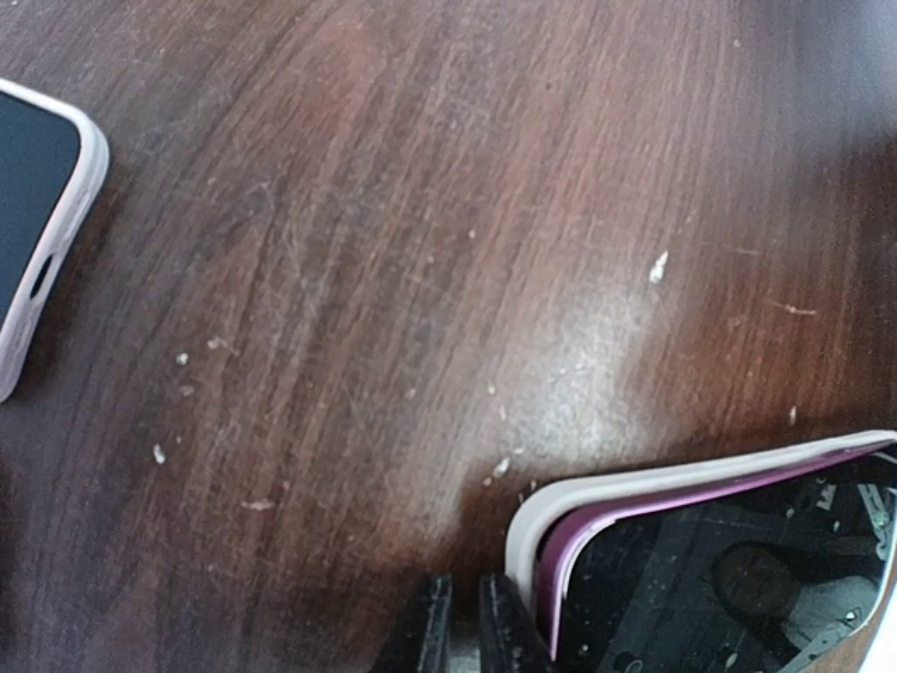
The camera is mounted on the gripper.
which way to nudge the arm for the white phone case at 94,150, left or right left
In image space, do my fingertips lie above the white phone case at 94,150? no
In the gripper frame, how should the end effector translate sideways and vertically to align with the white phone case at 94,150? left by 0.083 metres, then up by 0.096 metres
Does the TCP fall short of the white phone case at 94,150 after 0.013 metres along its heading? yes
